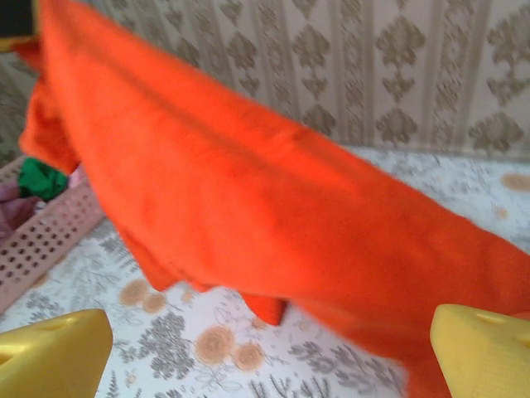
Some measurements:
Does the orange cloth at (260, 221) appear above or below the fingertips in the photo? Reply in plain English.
In the photo, the orange cloth at (260, 221) is above the fingertips.
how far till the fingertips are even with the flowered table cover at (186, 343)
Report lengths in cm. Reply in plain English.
Along the gripper's pointing direction, the flowered table cover at (186, 343) lies ahead of the fingertips by 18.4 cm.
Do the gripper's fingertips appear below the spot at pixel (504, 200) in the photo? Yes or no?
Yes.
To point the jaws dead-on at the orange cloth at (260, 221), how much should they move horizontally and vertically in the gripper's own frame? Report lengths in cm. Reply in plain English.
To line the gripper up with the orange cloth at (260, 221) in its own frame, it should move 0.5 cm to the left and 3.1 cm down.
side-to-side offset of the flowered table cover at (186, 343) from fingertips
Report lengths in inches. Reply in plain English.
The left/right displacement of the flowered table cover at (186, 343) relative to the tool tip is 3.5 in to the left.
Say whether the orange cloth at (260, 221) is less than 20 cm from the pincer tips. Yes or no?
Yes.
